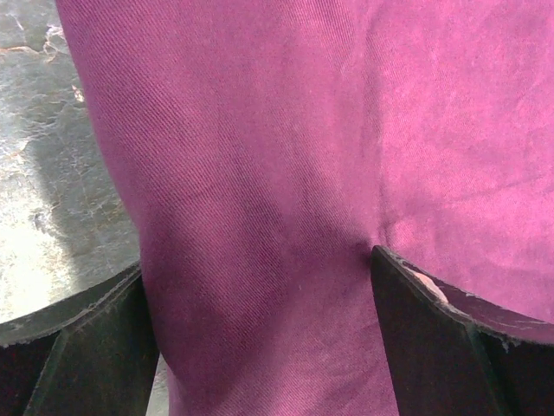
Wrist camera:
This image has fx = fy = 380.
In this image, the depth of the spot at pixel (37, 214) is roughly 0.15 meters.
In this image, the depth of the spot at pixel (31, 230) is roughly 0.15 meters.
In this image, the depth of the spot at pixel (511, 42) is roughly 0.17 meters.
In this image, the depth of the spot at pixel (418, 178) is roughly 0.17 meters.
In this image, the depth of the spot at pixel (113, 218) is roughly 0.16 meters.
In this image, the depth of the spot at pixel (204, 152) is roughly 0.11 meters.
